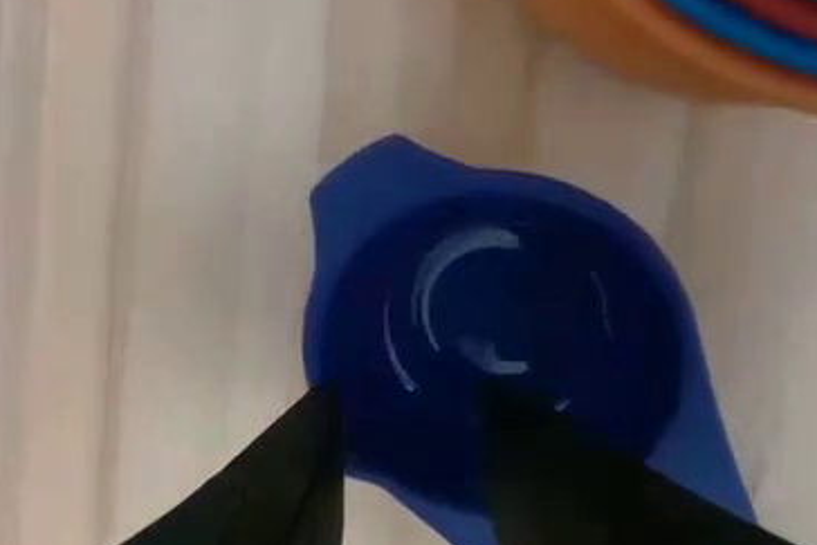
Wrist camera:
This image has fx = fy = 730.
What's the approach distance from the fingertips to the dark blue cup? around 1.5 centimetres
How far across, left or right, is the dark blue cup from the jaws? right 1.2 centimetres
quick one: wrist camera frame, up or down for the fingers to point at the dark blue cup up
